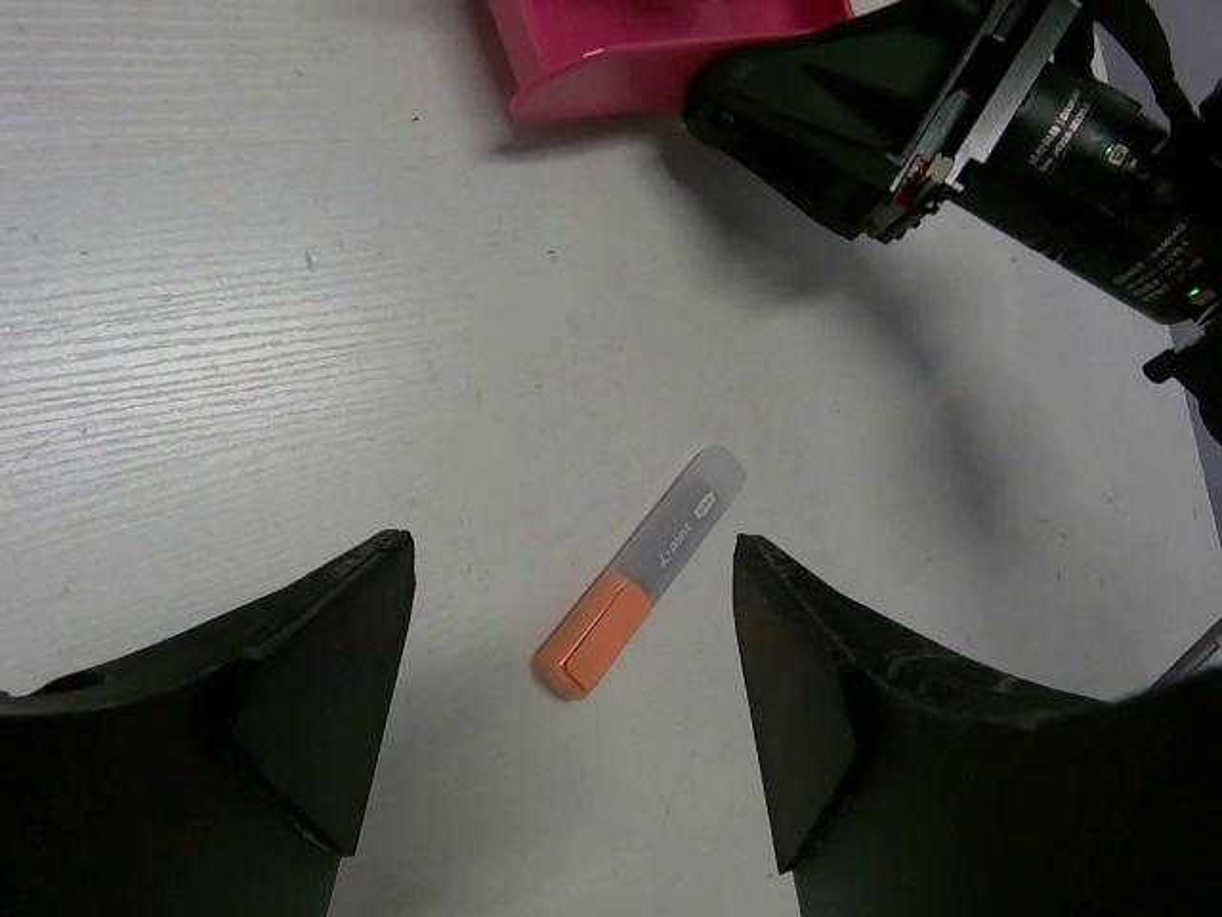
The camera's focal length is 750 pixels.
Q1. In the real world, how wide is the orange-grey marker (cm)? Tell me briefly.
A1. Side to side, the width of the orange-grey marker is about 2.2 cm.

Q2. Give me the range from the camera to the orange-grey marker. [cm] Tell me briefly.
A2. The depth of the orange-grey marker is 26.6 cm.

